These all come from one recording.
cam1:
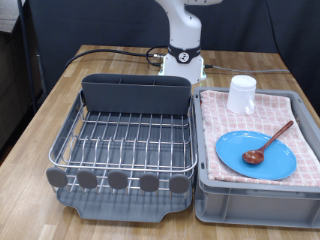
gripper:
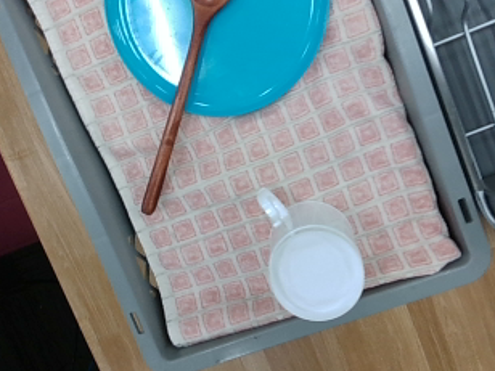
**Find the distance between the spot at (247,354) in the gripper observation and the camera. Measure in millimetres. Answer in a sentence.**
The camera's distance to the spot at (247,354) in the gripper observation comes out to 415 millimeters.

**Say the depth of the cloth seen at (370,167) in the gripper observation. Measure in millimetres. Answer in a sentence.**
By my estimate, the cloth seen at (370,167) in the gripper observation is 400 millimeters from the camera.

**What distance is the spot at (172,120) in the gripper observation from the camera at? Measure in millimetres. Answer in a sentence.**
From the lens, the spot at (172,120) in the gripper observation is about 397 millimeters away.

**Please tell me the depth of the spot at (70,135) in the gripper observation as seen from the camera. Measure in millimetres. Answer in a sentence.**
The image puts the spot at (70,135) in the gripper observation at a depth of 412 millimeters.

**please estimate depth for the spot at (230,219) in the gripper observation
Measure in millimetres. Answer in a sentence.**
Looking through the camera, the spot at (230,219) in the gripper observation is about 424 millimeters away.

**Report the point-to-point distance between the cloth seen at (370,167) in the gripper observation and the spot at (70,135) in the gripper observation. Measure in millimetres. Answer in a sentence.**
The cloth seen at (370,167) in the gripper observation and the spot at (70,135) in the gripper observation are 249 millimeters apart.

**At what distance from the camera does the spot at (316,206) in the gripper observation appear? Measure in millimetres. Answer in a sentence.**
By my estimate, the spot at (316,206) in the gripper observation is 400 millimeters from the camera.

